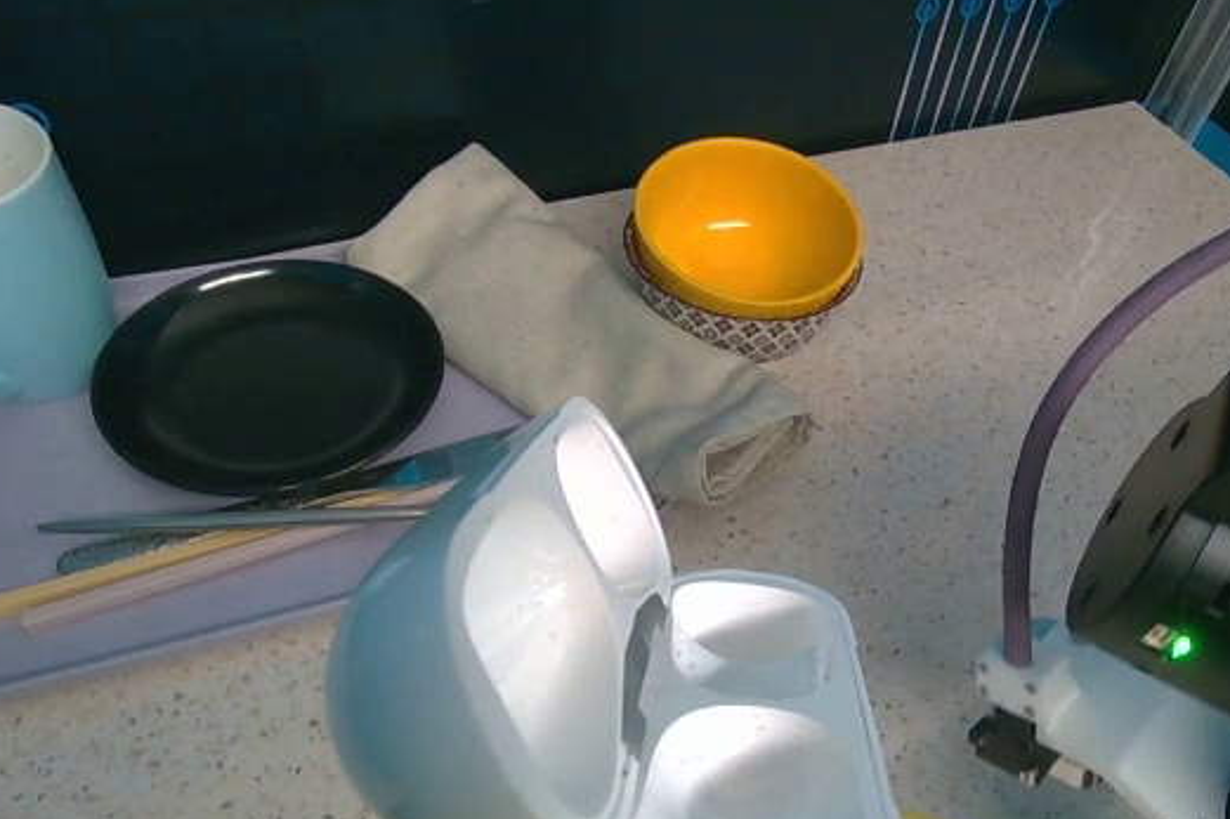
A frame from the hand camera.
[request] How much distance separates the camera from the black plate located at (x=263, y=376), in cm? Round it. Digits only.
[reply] 43
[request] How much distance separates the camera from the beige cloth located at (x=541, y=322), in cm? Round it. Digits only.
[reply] 45
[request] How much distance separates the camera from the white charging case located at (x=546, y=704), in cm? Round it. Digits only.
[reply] 6
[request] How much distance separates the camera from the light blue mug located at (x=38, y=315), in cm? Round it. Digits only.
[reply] 38
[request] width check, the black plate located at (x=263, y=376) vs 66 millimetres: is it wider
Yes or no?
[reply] yes
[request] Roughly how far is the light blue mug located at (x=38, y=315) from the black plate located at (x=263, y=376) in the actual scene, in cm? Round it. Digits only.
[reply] 9
